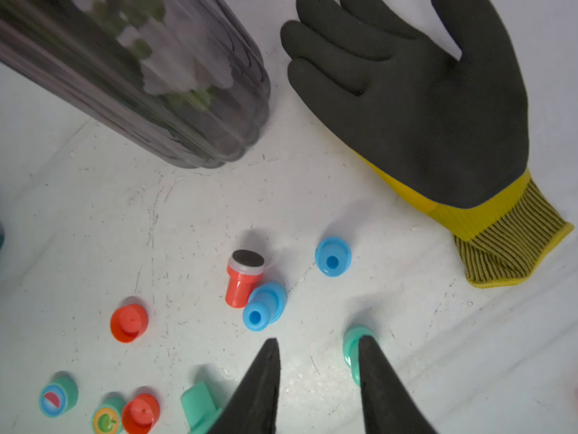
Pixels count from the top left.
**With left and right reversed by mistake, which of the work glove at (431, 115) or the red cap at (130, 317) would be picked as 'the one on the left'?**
the work glove

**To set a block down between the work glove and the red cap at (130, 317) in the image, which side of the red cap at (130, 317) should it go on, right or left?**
right

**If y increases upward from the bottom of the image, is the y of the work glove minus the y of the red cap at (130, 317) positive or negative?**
positive

